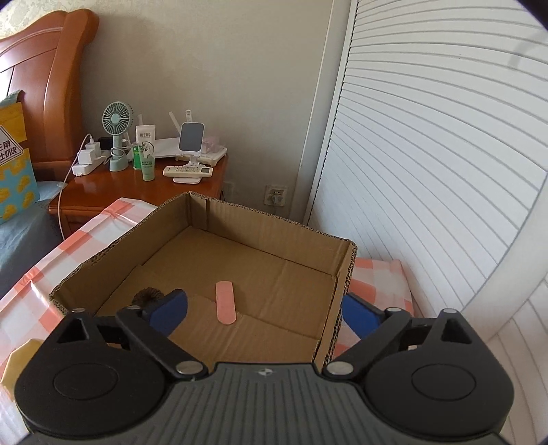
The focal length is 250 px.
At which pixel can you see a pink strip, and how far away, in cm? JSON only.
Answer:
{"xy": [225, 302], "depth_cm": 28.2}

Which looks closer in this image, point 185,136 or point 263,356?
point 263,356

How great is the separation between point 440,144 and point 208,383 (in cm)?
41.6

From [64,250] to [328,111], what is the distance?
852 millimetres

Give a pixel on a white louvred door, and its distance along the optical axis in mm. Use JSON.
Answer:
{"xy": [428, 171], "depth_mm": 340}

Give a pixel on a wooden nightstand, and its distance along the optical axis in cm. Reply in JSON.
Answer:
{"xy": [137, 187], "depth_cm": 61.2}

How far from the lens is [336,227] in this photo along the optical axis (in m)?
0.73

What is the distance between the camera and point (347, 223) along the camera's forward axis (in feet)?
2.17

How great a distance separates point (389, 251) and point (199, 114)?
737 millimetres

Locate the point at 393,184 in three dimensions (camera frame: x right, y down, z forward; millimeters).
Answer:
(248, -98, 444)

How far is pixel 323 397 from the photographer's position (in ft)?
0.15

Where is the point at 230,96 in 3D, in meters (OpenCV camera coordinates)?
(-0.118, -0.469, 0.768)

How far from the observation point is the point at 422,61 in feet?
1.02

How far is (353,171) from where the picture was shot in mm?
627

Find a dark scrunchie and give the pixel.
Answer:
(148, 295)

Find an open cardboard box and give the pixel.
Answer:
(343, 270)

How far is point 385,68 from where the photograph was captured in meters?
0.44

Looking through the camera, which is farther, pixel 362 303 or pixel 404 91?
pixel 404 91

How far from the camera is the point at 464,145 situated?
0.25 meters

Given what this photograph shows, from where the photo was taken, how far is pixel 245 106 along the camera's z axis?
0.80 metres

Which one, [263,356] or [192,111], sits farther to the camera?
[192,111]

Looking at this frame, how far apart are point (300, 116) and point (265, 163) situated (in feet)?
0.72
